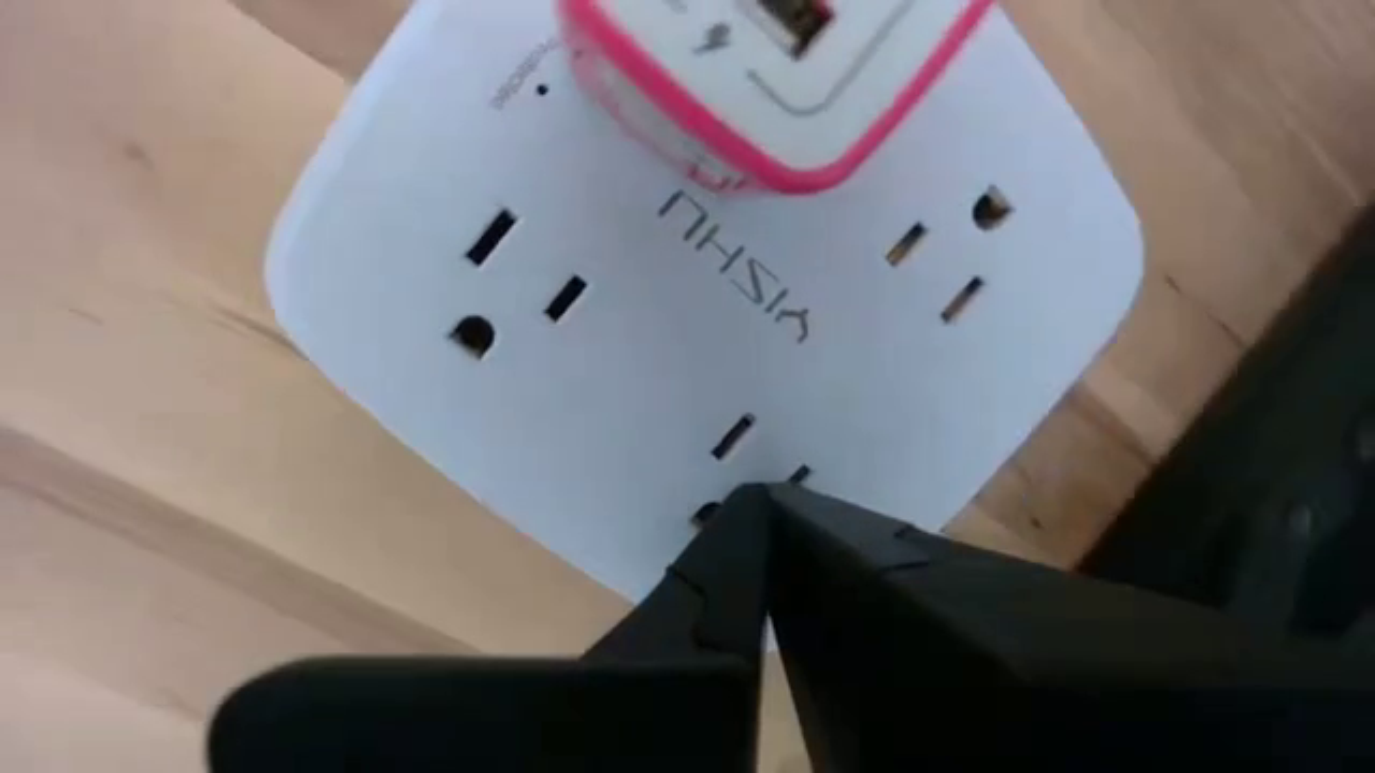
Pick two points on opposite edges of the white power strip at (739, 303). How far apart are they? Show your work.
True size: about 12.1 cm
Edge pixels: (270, 292), (1123, 313)
Apparent size = sqrt((1123 - 270)^2 + (313 - 292)^2) = 853 px
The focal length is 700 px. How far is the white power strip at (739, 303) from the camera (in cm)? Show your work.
Distance = focal length * true size / apparent size = 700 * 12.1 / 853 = 9.9 cm
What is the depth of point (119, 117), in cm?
9.9
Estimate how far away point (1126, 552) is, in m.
0.145
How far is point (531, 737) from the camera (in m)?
0.035
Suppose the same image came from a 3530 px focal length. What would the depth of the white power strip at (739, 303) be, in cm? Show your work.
Distance = focal length * true size / apparent size = 3530 * 12.1 / 853 = 50.1 cm
